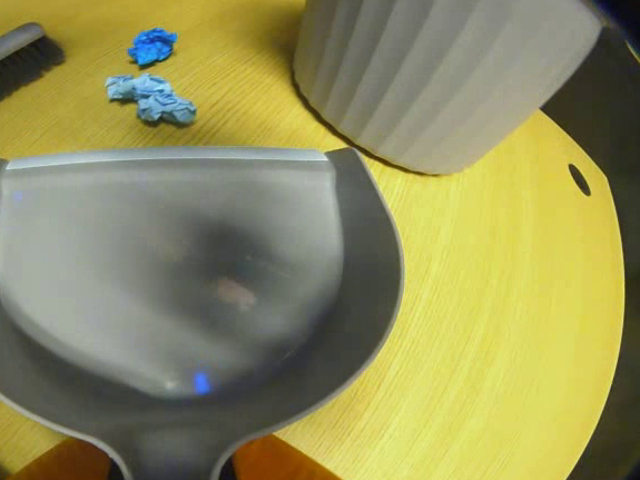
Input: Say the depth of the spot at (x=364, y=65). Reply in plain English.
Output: Looks like 21.7 centimetres.
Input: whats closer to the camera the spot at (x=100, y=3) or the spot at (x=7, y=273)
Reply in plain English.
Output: The spot at (x=7, y=273) sits closer.
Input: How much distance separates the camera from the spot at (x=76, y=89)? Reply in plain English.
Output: The spot at (x=76, y=89) sits about 24.4 centimetres away.
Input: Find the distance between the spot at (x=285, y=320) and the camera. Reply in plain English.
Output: The spot at (x=285, y=320) sits about 17.5 centimetres away.
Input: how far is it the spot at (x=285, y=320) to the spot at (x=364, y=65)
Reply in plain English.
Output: Estimated: 18.9 centimetres.
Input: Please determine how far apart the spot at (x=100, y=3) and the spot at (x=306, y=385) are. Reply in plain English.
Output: 55.9 centimetres or so.
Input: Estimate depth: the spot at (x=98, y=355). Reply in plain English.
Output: Maybe 13.2 centimetres.
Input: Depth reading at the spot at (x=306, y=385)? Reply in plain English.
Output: It's roughly 13.8 centimetres from the lens.
